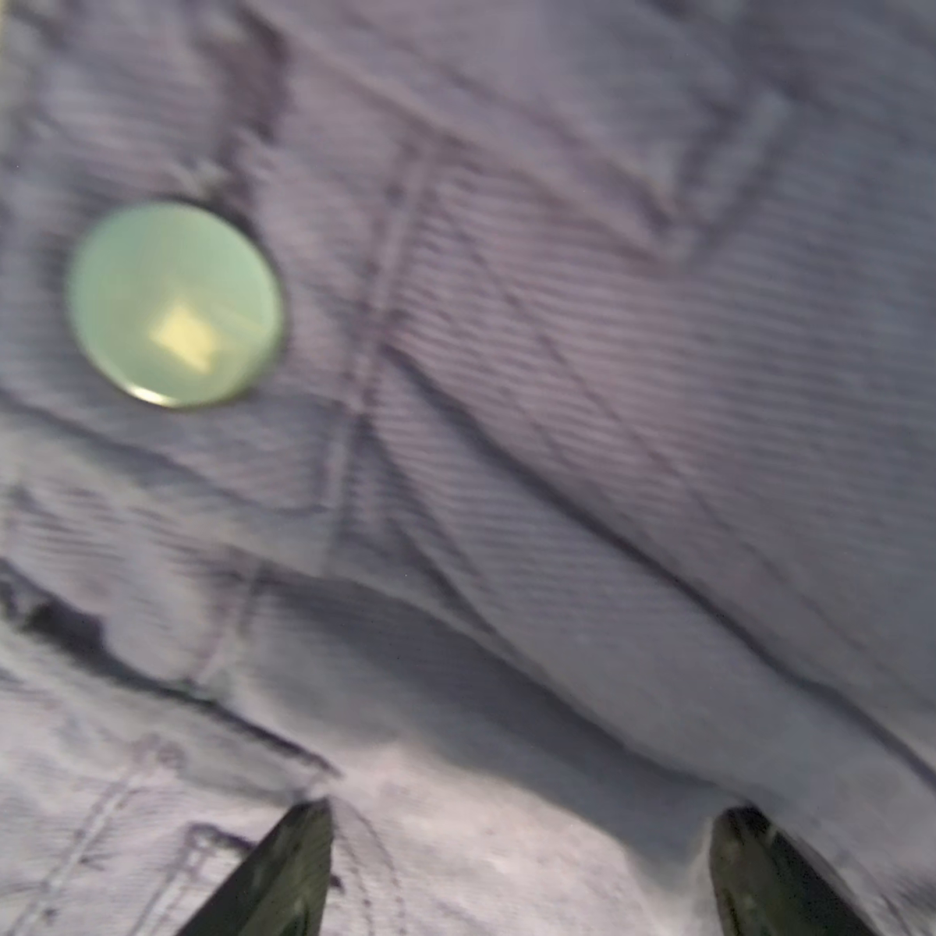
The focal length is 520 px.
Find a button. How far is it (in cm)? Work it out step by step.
Pixel: (179, 320)
Endpoints: (117, 384), (231, 225)
Span in pixels = √((231 - 117)² + (384 - 225)²) = 196 px
True span ≈ 2.7 cm
Distance from the camera = focal length · true span / span in pixels = 520 · 2.7 / 196 = 7.2 cm
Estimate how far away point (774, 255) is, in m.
0.07
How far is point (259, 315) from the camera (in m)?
0.07
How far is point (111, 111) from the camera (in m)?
0.06
